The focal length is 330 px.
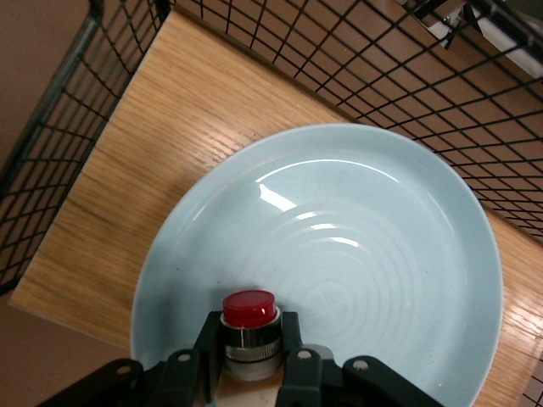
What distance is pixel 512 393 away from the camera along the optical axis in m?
0.211

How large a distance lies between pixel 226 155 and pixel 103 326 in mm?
99

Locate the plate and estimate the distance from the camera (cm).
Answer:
(356, 254), 17.3 cm

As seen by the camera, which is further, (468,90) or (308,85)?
(468,90)

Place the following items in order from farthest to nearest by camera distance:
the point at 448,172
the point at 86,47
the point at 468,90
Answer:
the point at 468,90, the point at 448,172, the point at 86,47

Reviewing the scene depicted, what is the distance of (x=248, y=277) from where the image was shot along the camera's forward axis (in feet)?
0.531

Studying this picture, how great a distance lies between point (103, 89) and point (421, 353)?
0.703 feet

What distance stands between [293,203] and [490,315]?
125 millimetres

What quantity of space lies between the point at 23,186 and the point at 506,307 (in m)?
0.264

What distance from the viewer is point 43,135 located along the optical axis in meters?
0.115

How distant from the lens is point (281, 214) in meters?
0.161

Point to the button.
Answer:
[249, 321]

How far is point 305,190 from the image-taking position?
0.162m

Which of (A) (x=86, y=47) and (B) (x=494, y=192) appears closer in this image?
(A) (x=86, y=47)

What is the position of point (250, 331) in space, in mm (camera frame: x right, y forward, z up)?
(-10, 136, -52)

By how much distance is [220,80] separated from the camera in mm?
155

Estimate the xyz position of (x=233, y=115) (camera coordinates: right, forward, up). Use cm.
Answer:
(-1.9, 15.8, 4.4)

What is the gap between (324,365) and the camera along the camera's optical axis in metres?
0.120

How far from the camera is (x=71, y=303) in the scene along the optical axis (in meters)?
0.148
